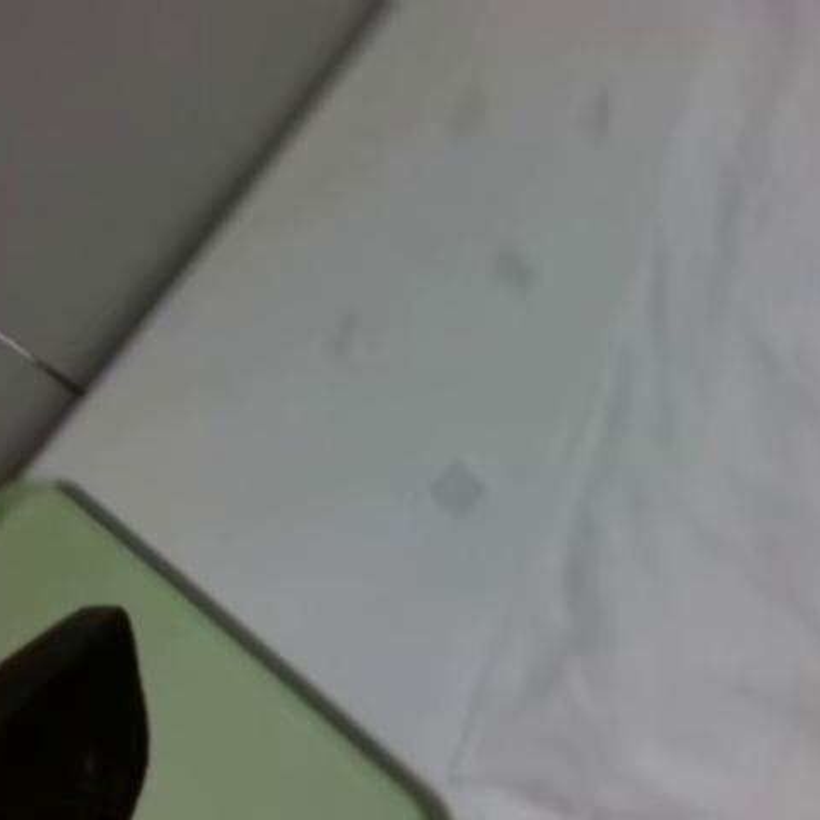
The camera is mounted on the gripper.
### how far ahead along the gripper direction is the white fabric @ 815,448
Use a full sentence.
The axial distance from the jaws to the white fabric @ 815,448 is 29.6 centimeters.

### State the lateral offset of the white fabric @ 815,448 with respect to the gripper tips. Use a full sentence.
Centering the tool tip on the white fabric @ 815,448 calls for a sideways translation of 12.8 centimeters right.

